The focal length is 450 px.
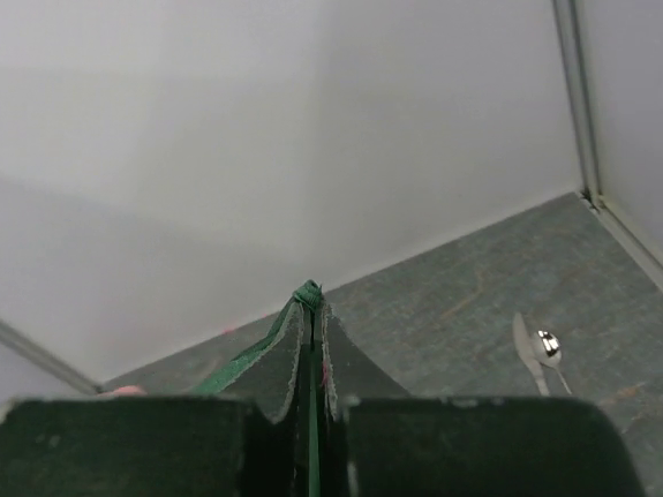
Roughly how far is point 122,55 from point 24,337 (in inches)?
28.04

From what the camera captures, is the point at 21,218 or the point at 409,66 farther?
the point at 21,218

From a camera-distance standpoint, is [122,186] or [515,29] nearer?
[515,29]

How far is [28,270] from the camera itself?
0.87 metres

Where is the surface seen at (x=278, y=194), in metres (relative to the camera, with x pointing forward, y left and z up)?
(0.796, 0.094, 0.096)

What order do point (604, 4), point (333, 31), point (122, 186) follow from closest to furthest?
point (604, 4), point (333, 31), point (122, 186)

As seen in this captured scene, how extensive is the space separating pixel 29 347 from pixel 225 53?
2.661 ft

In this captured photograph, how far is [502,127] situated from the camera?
73.8 cm

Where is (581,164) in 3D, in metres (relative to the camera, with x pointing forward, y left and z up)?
(0.785, -0.432, 0.146)

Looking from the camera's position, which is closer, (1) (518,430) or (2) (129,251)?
(1) (518,430)

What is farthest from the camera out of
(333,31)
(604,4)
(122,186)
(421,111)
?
(122,186)

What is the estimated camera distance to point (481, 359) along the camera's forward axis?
0.67 metres

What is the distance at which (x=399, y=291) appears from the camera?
83.6cm

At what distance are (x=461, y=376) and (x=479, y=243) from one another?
266mm

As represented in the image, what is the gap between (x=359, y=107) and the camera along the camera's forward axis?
0.70 meters

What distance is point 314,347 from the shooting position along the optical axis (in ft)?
0.34

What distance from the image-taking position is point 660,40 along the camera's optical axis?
470 millimetres

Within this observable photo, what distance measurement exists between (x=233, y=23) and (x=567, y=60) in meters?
0.48

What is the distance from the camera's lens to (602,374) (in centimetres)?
57.6

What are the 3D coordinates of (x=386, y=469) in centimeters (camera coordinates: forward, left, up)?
(3.1, -0.4, -1.5)

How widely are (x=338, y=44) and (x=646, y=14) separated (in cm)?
36.2

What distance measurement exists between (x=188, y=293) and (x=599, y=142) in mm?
801

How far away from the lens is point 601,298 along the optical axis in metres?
0.65
